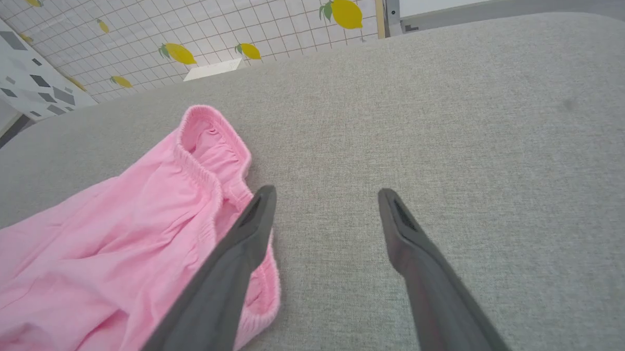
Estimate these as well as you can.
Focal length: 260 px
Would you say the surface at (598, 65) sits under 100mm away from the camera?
Nope
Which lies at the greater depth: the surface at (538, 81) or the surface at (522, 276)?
The surface at (538, 81)
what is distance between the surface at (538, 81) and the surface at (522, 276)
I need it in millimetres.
167mm
